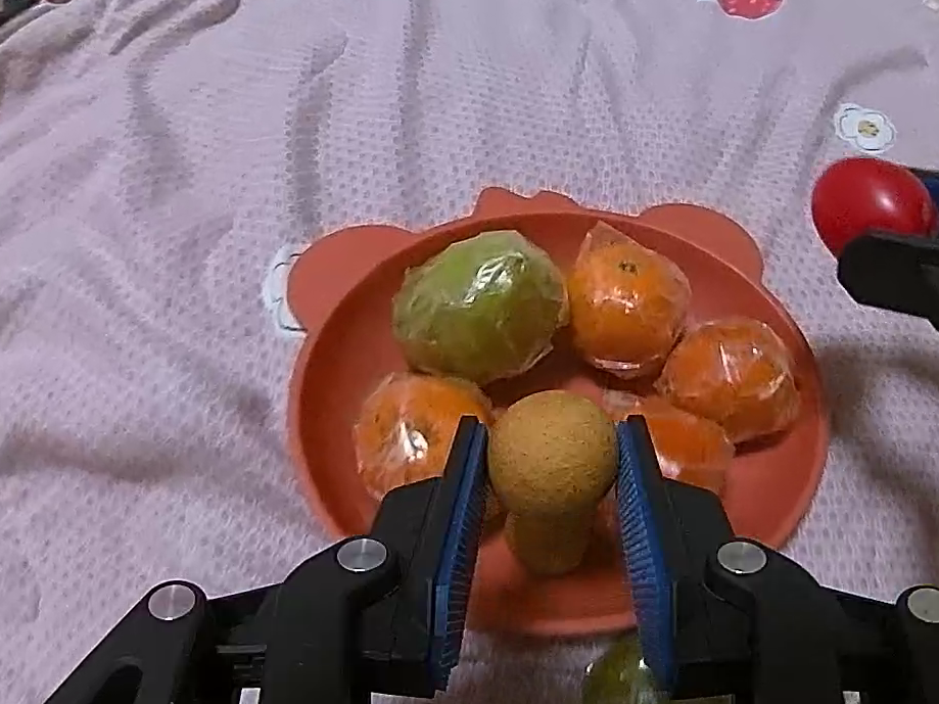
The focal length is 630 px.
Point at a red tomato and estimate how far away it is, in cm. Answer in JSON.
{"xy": [871, 199], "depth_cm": 12.8}
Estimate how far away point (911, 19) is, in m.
0.379
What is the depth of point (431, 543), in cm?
8.3
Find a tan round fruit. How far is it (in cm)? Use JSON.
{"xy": [554, 451], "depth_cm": 11.0}
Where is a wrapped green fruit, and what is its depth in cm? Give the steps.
Position in the image: (478, 304)
Endpoints: (394, 339), (564, 282)
Apparent size = √((564 − 394)² + (339 − 282)²) = 179 px
True size ≈ 5.0 cm
Depth = focal length × true size ÷ apparent size = 630 × 5.0 ÷ 179 = 17.6 cm
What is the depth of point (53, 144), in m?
0.199
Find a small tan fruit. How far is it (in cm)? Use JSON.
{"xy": [549, 538], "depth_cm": 13.6}
